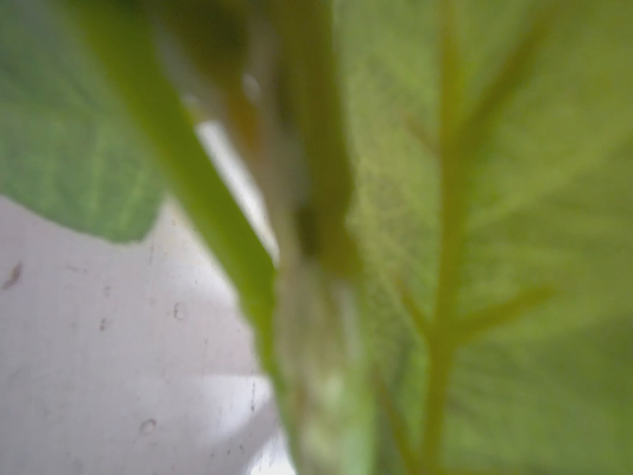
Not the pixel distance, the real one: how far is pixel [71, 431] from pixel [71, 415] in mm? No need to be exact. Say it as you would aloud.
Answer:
four millimetres
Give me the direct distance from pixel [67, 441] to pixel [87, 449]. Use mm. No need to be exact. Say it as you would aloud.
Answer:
five millimetres
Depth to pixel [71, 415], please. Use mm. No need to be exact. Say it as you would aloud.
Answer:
sixty-eight millimetres
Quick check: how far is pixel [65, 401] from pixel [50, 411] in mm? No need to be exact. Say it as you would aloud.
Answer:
three millimetres
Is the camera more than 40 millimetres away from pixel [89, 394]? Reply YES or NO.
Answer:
YES
